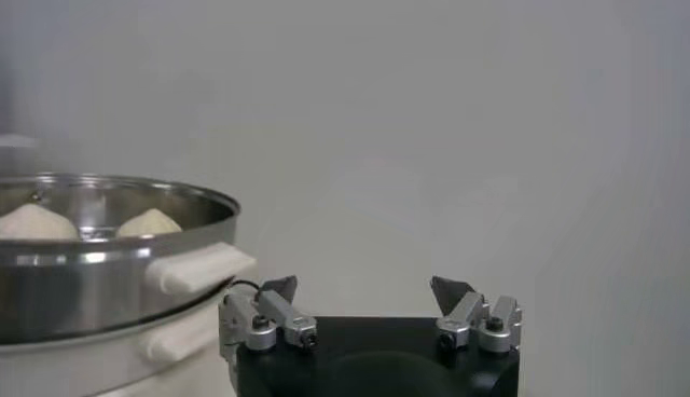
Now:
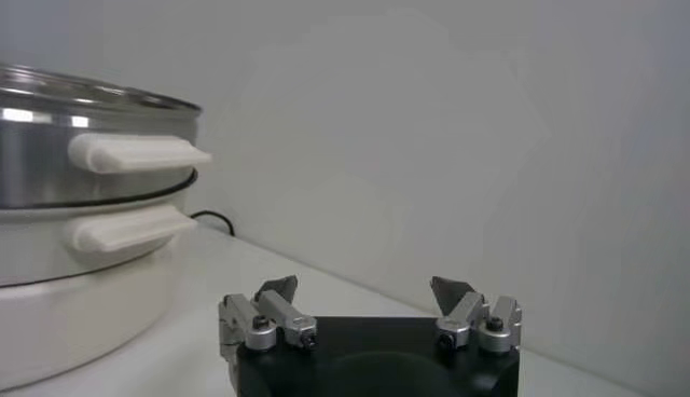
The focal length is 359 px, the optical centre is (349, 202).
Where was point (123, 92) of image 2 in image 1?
[170, 186]
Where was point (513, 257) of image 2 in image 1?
[537, 318]
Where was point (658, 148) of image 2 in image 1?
[666, 213]
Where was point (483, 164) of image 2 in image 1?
[499, 231]
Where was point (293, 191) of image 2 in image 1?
[321, 259]
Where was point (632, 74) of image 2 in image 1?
[631, 147]
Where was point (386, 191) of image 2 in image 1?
[409, 257]
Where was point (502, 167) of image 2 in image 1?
[518, 233]
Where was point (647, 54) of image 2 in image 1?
[643, 129]
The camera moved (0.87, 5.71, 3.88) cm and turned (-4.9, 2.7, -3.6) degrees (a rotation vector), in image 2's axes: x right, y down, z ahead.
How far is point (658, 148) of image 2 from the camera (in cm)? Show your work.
Same point in image 1: (666, 213)
Lens distortion: small
Corrected for the turn = (666, 213) rotated by (4.9, -2.7, 3.6) degrees = (636, 201)
Shift in y = 201 − 148 = 53 px
Pixels from centre = 201 − 202 = -1 px
Depth = (focal length × move down − pixels from centre × move ahead) ÷ shift = (359 × 5.71 − (-1) × 3.88) ÷ 53 = (2049.89 − (-3.88)) ÷ 53 = 2053.77 ÷ 53 = 38.8 cm
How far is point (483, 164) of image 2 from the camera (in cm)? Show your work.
Same point in image 1: (499, 231)
Lens distortion: small
Corrected for the turn = (499, 231) rotated by (4.9, -2.7, 3.6) degrees = (478, 209)
Shift in y = 209 − 164 = 45 px
Pixels from centre = 209 − 202 = 7 px
Depth = (focal length × move down − pixels from centre × move ahead) ÷ shift = (359 × 5.71 − 7 × 3.88) ÷ 45 = (2049.89 − 27.16) ÷ 45 = 2022.73 ÷ 45 = 44.9 cm
